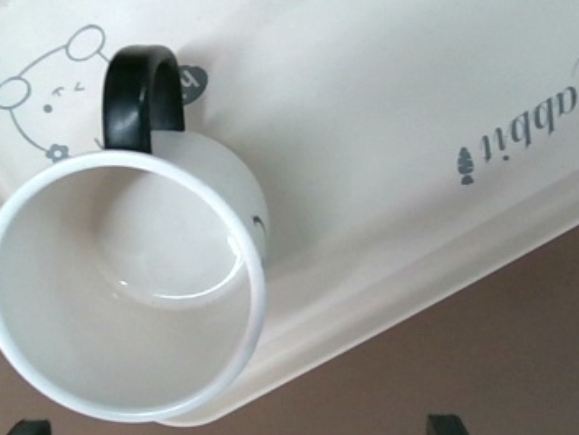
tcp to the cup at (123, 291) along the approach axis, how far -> 0.133 metres
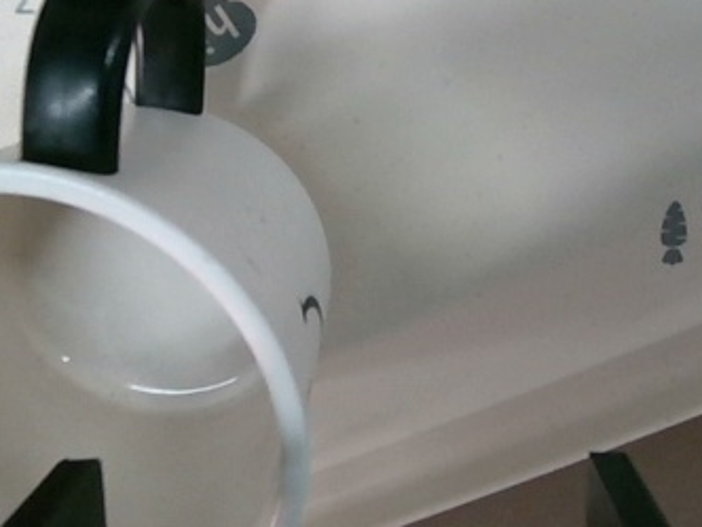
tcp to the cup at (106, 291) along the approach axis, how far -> 0.055 metres
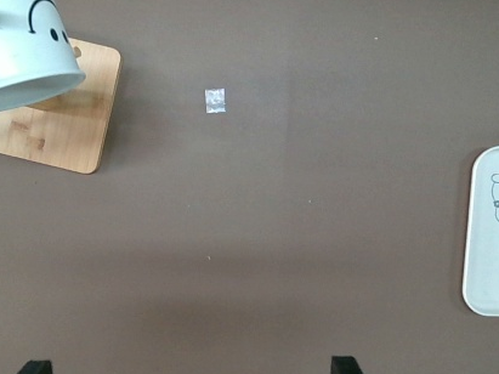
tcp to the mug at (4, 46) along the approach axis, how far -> 0.156 metres
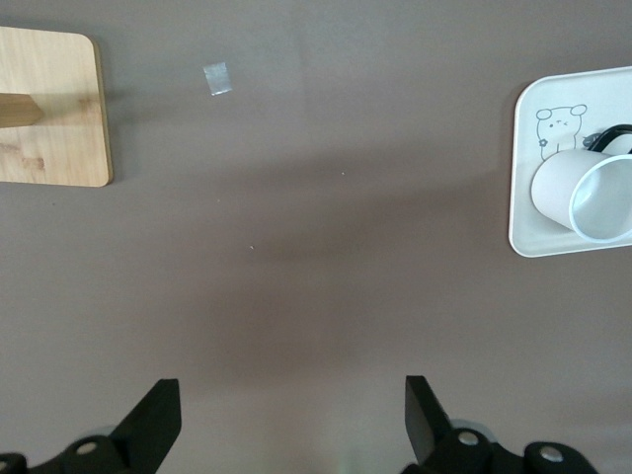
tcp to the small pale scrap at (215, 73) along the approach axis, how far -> 0.272 metres
